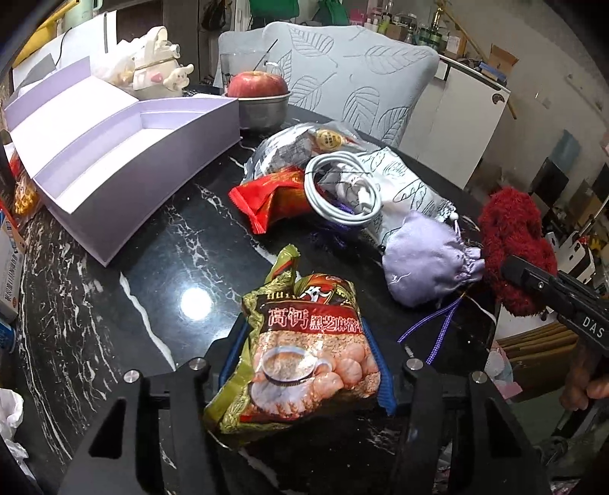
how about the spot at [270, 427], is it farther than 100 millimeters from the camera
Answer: No.
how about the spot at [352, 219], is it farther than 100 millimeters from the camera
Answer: Yes.
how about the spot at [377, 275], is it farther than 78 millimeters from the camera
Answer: Yes.
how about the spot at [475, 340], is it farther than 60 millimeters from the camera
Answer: Yes.
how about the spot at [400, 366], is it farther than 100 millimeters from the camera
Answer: No.
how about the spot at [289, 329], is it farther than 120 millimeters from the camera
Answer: No.
